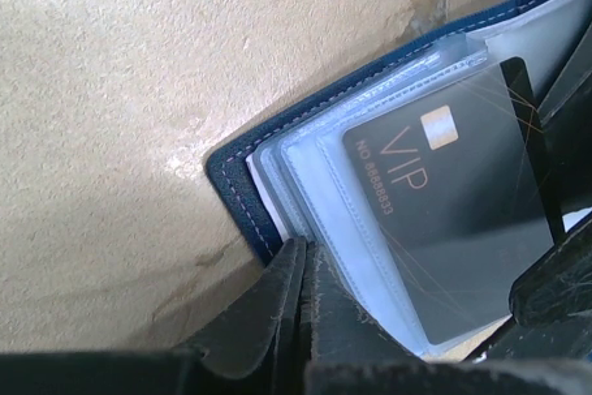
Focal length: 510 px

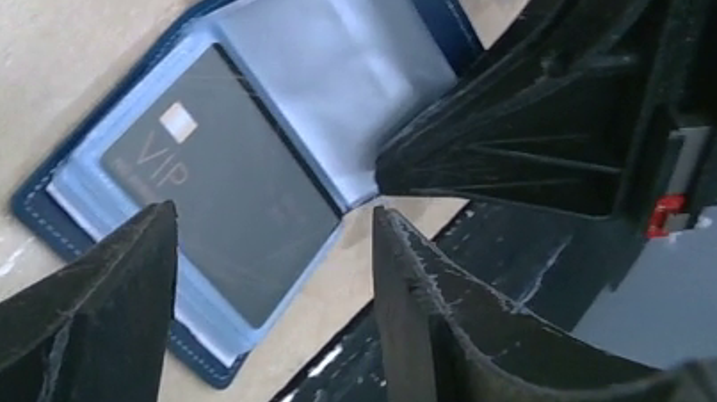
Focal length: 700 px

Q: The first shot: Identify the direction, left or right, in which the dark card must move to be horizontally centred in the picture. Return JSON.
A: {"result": "left"}
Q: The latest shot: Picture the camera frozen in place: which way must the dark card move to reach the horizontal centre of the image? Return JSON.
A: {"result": "right"}
